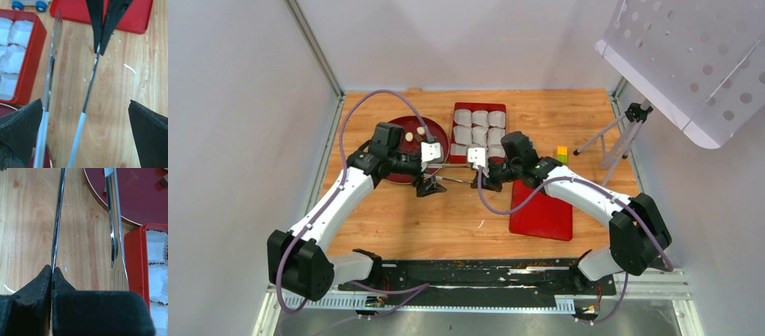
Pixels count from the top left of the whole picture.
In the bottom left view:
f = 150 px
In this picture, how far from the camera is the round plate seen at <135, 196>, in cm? 34.4 cm
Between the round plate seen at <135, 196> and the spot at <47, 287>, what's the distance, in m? 0.320 m
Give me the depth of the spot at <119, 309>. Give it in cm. 3.4 cm
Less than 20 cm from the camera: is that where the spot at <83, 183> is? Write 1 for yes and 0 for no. 0
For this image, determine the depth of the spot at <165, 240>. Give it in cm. 33.0 cm
